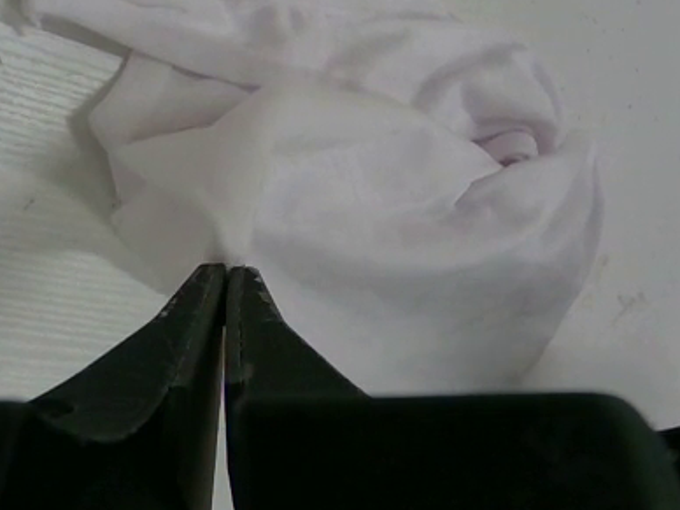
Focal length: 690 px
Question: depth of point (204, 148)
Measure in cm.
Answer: 23.7 centimetres

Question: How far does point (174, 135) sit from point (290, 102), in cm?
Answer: 5.0 centimetres

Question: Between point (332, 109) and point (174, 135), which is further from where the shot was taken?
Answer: point (332, 109)

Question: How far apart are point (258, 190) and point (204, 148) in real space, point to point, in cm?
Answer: 2.4 centimetres

